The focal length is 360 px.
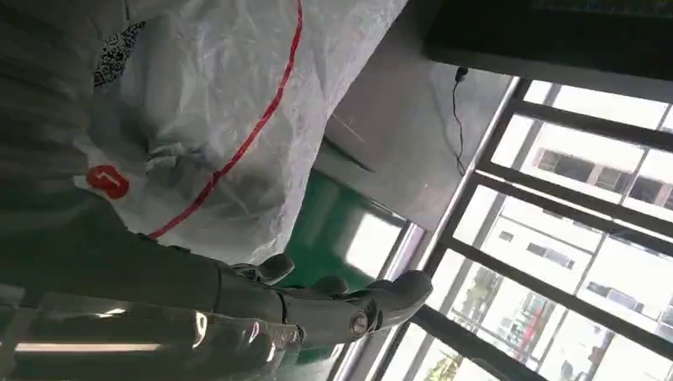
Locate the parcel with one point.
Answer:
(233, 113)

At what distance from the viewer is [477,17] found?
0.345 m

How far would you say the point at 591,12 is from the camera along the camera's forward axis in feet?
0.936

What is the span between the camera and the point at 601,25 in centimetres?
28.0

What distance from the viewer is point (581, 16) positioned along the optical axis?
0.290 m

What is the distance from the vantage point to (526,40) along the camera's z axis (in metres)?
0.315
